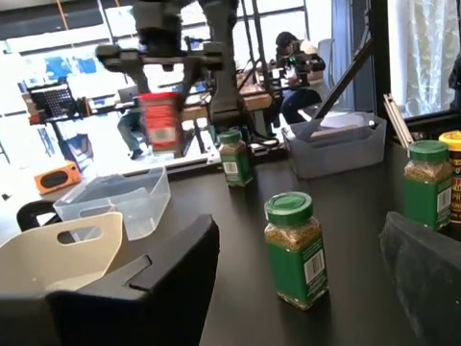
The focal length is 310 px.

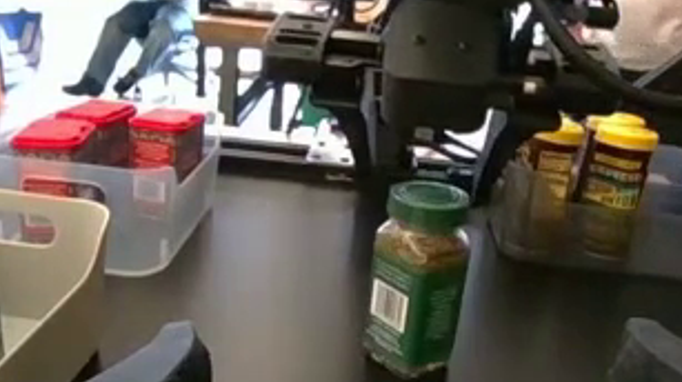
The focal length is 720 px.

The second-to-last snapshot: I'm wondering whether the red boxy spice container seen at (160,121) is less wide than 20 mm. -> No
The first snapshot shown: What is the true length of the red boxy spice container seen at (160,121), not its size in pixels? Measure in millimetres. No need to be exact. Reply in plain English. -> The maximum extent of the red boxy spice container seen at (160,121) is roughly 80 mm.
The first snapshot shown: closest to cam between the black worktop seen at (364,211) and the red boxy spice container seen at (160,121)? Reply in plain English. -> Between the black worktop seen at (364,211) and the red boxy spice container seen at (160,121), the one closer to the camera is the red boxy spice container.
